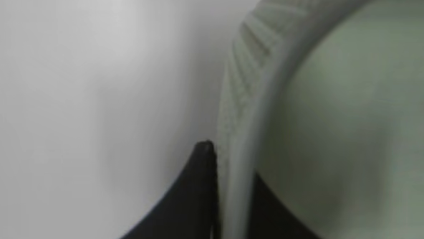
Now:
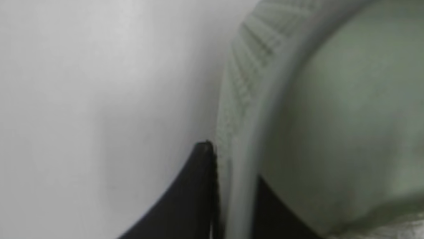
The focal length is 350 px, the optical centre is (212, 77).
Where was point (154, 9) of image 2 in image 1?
[108, 45]
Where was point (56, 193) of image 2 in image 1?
[25, 219]
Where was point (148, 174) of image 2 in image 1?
[111, 196]
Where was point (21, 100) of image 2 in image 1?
out of view
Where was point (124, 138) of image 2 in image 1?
[86, 166]
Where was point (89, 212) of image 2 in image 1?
[58, 234]
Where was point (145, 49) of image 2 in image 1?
[101, 82]
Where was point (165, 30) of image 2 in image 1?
[120, 64]
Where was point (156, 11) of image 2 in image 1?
[110, 47]
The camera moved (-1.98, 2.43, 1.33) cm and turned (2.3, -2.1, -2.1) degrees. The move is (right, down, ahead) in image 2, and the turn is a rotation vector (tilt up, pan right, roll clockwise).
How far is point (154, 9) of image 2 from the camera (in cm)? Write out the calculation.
In image 1: (108, 45)
Lens distortion: small
With the camera's turn undone = (108, 45) rotated by (-2.3, 2.1, 2.1) degrees = (123, 56)
Parallax in y = 56 - 9 = 47 px
Pixels from centre = 56 - 77 = -21 px
Depth = (focal length * move down - pixels from centre * move ahead) / parallax = (350 * 2.43 - (-21) * 1.33) / 47 = (850.5 - (-27.93)) / 47 = 878.43 / 47 = 18.7 cm
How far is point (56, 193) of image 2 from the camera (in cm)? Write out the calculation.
In image 1: (25, 219)
Lens distortion: small
With the camera's turn undone = (25, 219) rotated by (-2.3, 2.1, 2.1) degrees = (33, 226)
Parallax in y = 226 - 193 = 33 px
Pixels from centre = 226 - 77 = 149 px
Depth = (focal length * move down - pixels from centre * move ahead) / parallax = (350 * 2.43 - 149 * 1.33) / 33 = (850.5 - 198.17) / 33 = 652.33 / 33 = 19.8 cm
